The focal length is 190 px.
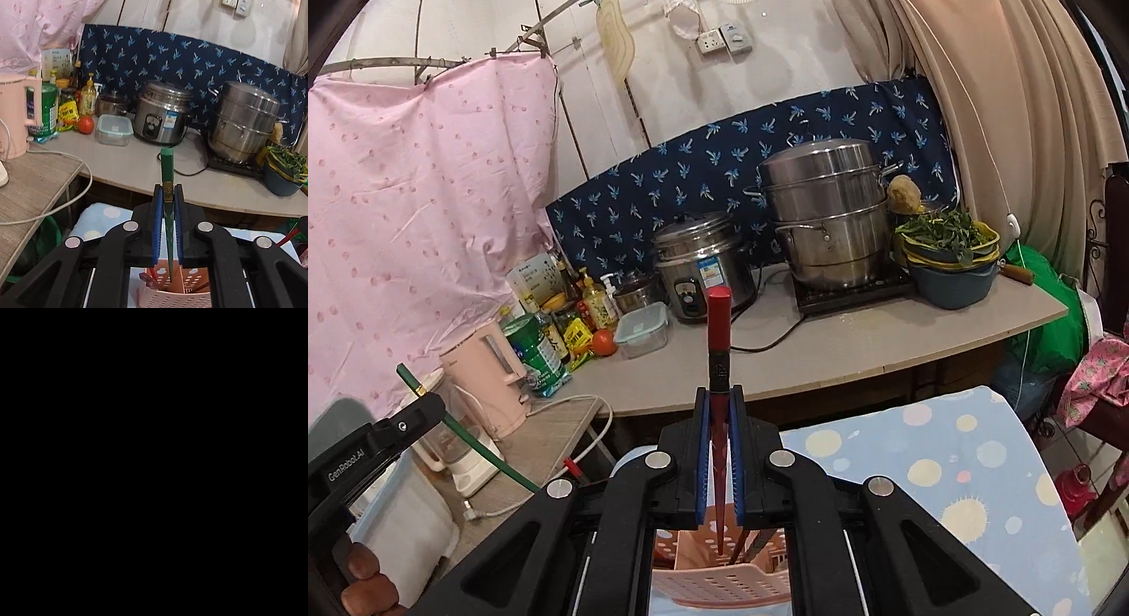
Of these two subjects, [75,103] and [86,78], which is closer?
[75,103]

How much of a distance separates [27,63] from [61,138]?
37.3 cm

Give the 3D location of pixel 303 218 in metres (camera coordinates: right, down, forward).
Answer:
(0.171, 0.080, 0.160)

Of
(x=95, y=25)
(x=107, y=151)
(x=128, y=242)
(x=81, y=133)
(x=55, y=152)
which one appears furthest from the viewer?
(x=95, y=25)

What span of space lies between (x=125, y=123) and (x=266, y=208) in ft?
2.26

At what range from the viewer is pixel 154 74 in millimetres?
993

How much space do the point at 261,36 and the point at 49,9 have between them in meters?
1.21

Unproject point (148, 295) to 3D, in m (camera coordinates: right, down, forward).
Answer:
(-0.014, 0.225, 0.238)

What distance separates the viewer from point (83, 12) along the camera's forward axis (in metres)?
0.74

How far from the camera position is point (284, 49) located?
0.89m

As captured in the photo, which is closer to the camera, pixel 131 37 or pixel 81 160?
pixel 81 160

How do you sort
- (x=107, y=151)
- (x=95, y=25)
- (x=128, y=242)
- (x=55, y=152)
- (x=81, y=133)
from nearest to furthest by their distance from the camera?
1. (x=128, y=242)
2. (x=55, y=152)
3. (x=107, y=151)
4. (x=81, y=133)
5. (x=95, y=25)

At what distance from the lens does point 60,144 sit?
0.69m

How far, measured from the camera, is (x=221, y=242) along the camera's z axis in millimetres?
66

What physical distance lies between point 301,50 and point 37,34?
1468 mm

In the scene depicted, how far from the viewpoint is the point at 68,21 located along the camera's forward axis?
0.72 meters

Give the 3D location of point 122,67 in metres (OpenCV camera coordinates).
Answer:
(-0.191, -0.494, 1.009)

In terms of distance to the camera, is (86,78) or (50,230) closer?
(50,230)

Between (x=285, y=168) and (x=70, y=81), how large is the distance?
1124mm

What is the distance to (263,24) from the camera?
838 millimetres

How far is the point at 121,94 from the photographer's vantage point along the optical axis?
1090 mm

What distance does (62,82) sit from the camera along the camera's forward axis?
0.86 meters

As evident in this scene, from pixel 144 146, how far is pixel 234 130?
0.39 m
